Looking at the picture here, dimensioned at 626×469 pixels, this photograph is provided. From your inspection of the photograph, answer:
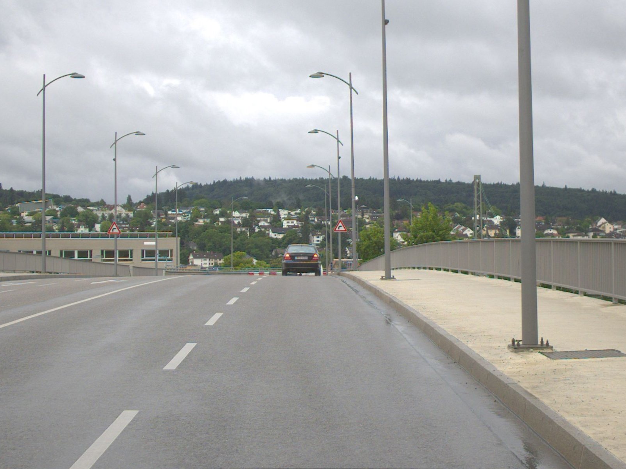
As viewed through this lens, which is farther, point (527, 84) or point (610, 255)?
point (610, 255)

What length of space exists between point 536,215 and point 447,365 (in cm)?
194

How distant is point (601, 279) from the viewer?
71.7ft

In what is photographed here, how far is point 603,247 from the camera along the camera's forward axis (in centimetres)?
2178

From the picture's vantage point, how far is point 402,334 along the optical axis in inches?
699

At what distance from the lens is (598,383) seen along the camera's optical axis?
9730mm

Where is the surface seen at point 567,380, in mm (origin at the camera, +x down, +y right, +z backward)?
(1062, 1867, -9843)

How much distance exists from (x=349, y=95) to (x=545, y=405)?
49.3 m

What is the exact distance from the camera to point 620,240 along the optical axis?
2048 cm

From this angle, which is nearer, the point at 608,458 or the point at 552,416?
the point at 608,458

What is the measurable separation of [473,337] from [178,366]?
364 cm

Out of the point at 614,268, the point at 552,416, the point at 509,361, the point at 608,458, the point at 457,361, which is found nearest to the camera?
the point at 608,458

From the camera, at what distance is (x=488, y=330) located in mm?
15591

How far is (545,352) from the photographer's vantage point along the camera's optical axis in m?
12.4

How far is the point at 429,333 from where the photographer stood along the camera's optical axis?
1754cm

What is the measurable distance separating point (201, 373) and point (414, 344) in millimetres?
4427

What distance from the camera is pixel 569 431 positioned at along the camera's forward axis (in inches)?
325

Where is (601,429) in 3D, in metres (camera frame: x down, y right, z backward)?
(1.10, 1.63, -7.60)

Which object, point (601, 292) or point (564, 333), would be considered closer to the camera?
point (564, 333)

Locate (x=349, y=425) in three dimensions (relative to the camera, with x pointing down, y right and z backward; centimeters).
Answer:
(121, 23, -854)

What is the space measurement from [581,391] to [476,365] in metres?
3.69

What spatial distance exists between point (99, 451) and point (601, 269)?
1579 cm

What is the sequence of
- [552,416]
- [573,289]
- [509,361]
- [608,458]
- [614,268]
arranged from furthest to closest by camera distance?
[573,289] → [614,268] → [509,361] → [552,416] → [608,458]
